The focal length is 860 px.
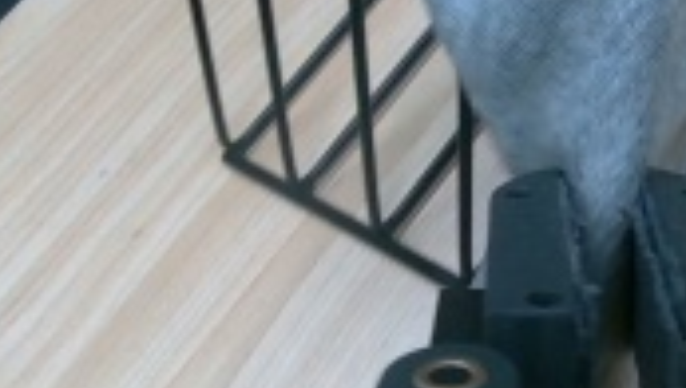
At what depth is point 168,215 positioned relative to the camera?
0.280 meters

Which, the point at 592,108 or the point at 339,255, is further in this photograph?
the point at 339,255

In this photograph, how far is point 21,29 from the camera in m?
0.363

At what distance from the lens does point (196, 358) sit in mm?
246

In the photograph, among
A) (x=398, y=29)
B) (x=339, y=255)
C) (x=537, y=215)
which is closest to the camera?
(x=537, y=215)

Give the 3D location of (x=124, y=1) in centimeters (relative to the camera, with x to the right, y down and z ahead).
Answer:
(-7.7, -7.0, 34.8)

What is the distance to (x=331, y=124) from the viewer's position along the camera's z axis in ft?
0.892

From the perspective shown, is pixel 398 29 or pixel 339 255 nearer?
pixel 339 255

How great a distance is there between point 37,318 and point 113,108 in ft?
0.253

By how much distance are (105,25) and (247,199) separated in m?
0.113

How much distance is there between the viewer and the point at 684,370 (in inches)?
3.06

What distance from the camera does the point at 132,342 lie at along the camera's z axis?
258 mm

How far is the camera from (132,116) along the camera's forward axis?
31.2cm

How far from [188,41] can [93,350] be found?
4.52 inches

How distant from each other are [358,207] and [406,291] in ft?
0.106

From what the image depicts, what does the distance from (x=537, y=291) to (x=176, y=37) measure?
26.1cm

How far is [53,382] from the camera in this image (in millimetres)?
264

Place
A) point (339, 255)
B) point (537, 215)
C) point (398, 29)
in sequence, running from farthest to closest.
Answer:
point (398, 29), point (339, 255), point (537, 215)

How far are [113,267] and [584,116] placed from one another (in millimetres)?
194

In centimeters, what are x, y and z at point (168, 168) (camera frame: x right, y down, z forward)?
(-5.2, -0.7, 29.1)

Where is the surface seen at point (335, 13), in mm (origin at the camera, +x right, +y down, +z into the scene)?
(-1, -60, 300)

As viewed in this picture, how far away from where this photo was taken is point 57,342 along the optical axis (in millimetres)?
271

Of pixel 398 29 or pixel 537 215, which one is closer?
pixel 537 215
